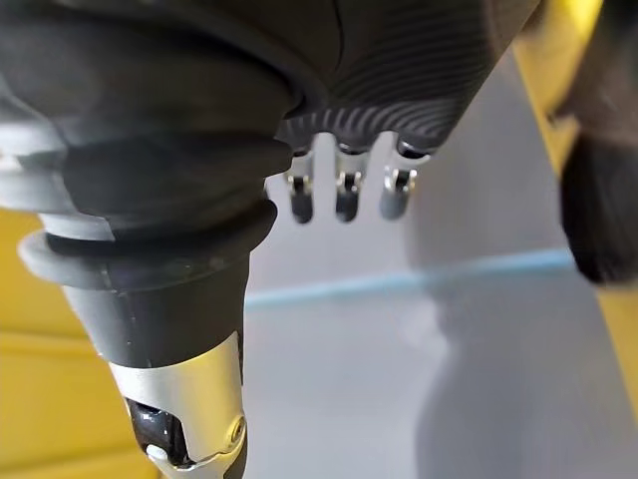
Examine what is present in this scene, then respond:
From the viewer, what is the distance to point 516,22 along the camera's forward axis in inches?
2.62

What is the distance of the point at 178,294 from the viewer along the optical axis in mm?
67

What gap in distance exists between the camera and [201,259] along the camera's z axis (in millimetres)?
62

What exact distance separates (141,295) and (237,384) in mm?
49

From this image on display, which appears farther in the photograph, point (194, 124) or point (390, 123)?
point (390, 123)

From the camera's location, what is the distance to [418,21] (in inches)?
2.38

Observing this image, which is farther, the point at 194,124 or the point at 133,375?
the point at 133,375

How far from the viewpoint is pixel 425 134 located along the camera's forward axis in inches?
4.07

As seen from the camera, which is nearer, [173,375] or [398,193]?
[173,375]

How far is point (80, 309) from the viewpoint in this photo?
6.6 cm

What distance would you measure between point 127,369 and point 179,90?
0.068m

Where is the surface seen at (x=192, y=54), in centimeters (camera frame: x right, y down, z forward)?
(-1.8, -3.1, 4.6)

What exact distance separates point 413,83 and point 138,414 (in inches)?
4.61

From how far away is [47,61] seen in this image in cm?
3.8

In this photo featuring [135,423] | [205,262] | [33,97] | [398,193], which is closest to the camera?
[33,97]

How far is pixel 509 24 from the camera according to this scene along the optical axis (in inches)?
2.61

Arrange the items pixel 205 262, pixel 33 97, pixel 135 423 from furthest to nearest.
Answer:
pixel 135 423 → pixel 205 262 → pixel 33 97

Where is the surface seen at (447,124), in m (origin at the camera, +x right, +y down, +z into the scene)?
(0.044, -0.042, 0.098)

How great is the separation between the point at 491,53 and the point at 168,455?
139 millimetres

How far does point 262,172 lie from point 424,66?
4.7cm

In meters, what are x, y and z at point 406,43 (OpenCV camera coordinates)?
(0.020, -0.045, 0.065)

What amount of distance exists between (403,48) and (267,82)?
3.3 cm

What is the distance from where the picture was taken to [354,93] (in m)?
0.080
